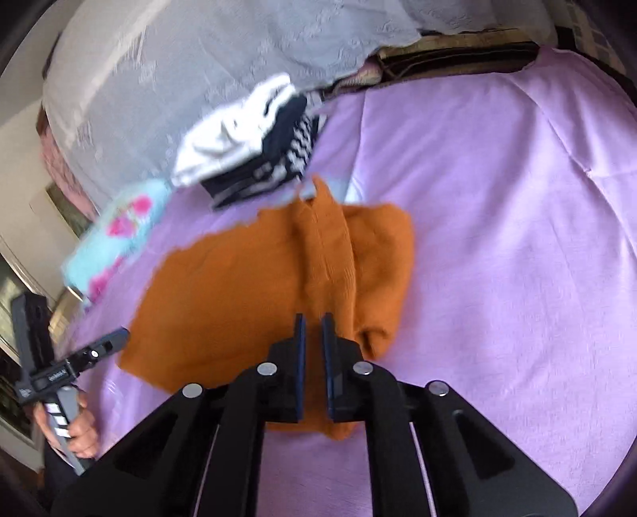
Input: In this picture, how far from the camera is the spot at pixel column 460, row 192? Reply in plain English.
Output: Along the camera's viewing axis, the spot at pixel column 460, row 192 is 17.4 cm out.
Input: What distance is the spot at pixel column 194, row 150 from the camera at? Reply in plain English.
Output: The distance between the lens and the spot at pixel column 194, row 150 is 30.9 cm.
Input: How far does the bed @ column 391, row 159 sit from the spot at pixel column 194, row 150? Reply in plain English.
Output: Going straight from the spot at pixel column 194, row 150 to the bed @ column 391, row 159 covers 28.0 cm.
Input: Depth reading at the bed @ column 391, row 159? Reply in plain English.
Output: From the viewpoint of this photo, the bed @ column 391, row 159 is 25.4 cm away.
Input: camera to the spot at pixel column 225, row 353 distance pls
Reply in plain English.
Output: Seen from the camera, the spot at pixel column 225, row 353 lies at a depth of 16.1 cm.
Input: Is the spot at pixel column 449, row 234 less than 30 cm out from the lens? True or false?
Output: True.
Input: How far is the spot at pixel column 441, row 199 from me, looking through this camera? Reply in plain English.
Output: From where the picture was taken, the spot at pixel column 441, row 199 is about 18.0 cm away.
